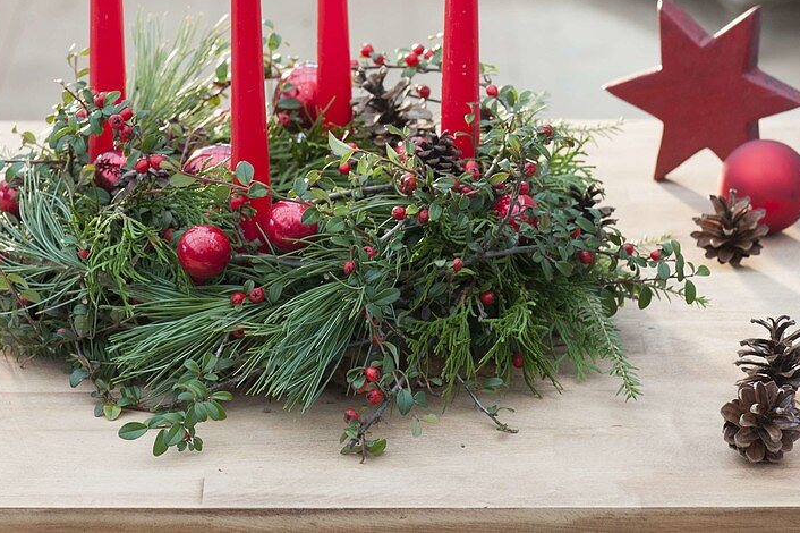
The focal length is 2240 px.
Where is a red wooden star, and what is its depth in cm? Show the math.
Position in the image: (706, 87)
Endpoints: (649, 112), (756, 65)
Span in pixels = √((756 - 649)² + (112 - 65)²) = 117 px
Physical span ≈ 9.3 cm
Distance = focal length · physical span / span in pixels = 2240 · 9.3 / 117 = 178.1 cm
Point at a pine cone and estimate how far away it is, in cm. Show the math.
Position in the image: (762, 422)
Endpoints: (745, 458), (779, 387)
Span in pixels = √((779 - 745)² + (458 - 387)²) = 79 px
Physical span ≈ 5.0 cm
Distance = focal length · physical span / span in pixels = 2240 · 5.0 / 79 = 141.8 cm
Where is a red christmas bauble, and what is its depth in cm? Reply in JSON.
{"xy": [768, 180], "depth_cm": 169.2}
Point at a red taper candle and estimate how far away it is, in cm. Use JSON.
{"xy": [245, 28], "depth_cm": 145.9}
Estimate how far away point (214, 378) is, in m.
1.47
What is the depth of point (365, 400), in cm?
149.0
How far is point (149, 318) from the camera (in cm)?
151.9
